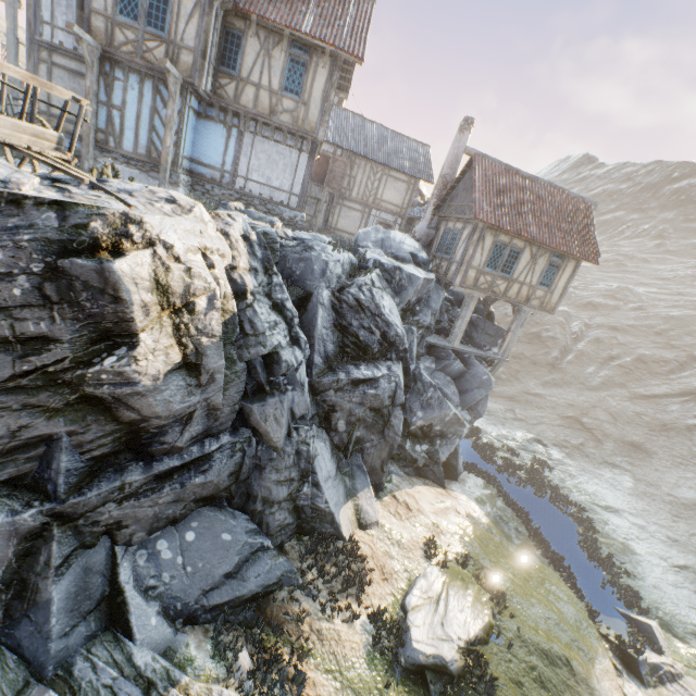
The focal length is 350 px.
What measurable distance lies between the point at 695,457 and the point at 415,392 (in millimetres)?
24419

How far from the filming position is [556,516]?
18656 mm

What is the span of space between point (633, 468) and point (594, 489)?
511cm

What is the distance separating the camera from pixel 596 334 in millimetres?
39344

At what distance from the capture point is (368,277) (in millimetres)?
12312

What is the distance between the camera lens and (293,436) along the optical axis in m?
8.95

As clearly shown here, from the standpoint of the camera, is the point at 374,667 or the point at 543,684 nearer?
the point at 374,667

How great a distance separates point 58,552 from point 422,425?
1224 cm

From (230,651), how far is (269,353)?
238 inches

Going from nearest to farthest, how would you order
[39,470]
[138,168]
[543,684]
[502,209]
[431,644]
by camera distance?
1. [39,470]
2. [431,644]
3. [543,684]
4. [138,168]
5. [502,209]

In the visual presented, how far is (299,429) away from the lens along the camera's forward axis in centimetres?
916

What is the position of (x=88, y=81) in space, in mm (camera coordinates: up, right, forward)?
(9056, -8798, 11805)

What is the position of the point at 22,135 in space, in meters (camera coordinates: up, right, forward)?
(3.26, -4.99, 5.33)

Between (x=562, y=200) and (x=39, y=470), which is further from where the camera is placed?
(x=562, y=200)

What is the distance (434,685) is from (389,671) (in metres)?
1.05

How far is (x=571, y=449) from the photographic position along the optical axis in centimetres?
2481

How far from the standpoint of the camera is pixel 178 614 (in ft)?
23.1

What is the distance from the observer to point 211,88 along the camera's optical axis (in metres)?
13.4

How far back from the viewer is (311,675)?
719 cm

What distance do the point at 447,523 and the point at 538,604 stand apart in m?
3.56

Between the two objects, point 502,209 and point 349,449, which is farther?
point 502,209

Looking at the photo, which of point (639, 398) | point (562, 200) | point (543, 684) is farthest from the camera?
point (639, 398)

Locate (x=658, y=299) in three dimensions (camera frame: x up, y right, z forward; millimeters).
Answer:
(6688, 42909, 48094)
